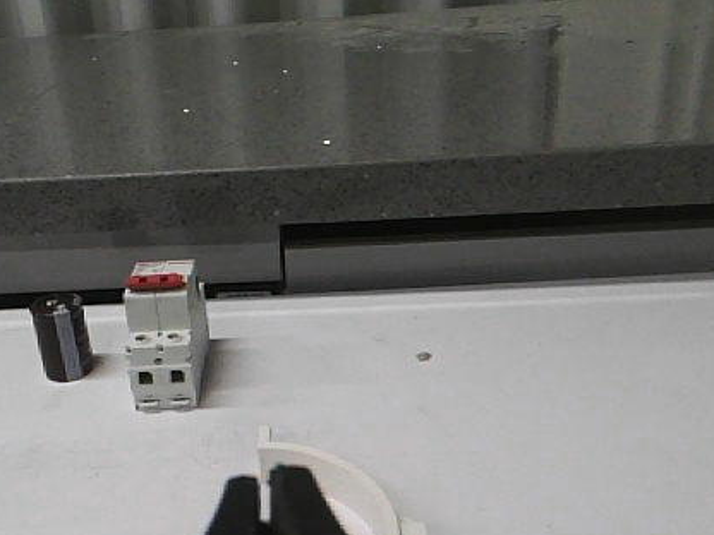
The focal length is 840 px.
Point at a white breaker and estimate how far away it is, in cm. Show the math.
Pixel: (165, 294)
Endpoints: (162, 261), (172, 408)
Size in pixels = √((172 − 162)² + (408 − 261)²) = 147 px
Physical size ≈ 8.2 cm
Depth = focal length × physical size ÷ size in pixels = 840 × 8.2 ÷ 147 = 46.9 cm
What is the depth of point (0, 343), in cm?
55.2
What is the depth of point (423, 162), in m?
0.520
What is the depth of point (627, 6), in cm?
96.6
